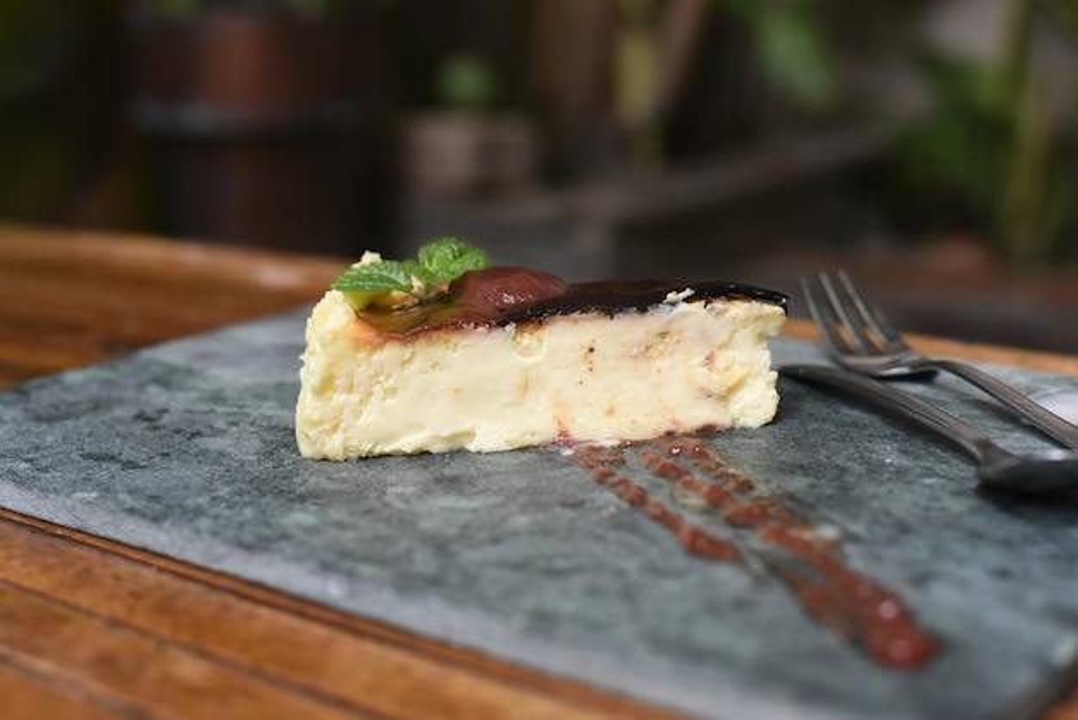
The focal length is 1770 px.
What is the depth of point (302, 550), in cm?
31.9
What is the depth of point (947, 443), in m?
0.367
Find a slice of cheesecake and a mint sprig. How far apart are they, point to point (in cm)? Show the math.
Slice of cheesecake: pixel (534, 366), depth ≈ 38.2 cm
Mint sprig: pixel (412, 273), depth ≈ 38.6 cm
Gap across the image ≈ 3.3 cm
Depth gap = 38.6 - 38.2 = 0.4 cm
Total distance = sqrt(gap across the image^2 + depth gap^2) = sqrt(3.3^2 + 0.4^2) = 3.3 cm
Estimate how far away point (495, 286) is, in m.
0.386
